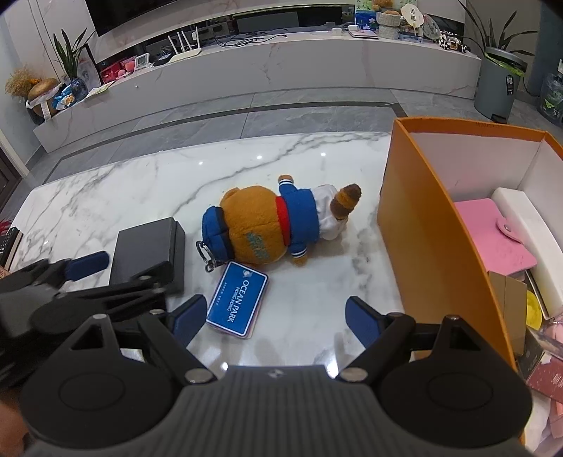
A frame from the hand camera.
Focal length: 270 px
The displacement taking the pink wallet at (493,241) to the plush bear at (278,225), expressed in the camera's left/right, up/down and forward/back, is 198 mm left, 13 mm up and 29 mm forward.
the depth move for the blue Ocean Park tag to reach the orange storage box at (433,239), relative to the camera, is closer
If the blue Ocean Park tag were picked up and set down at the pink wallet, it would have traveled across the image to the right.
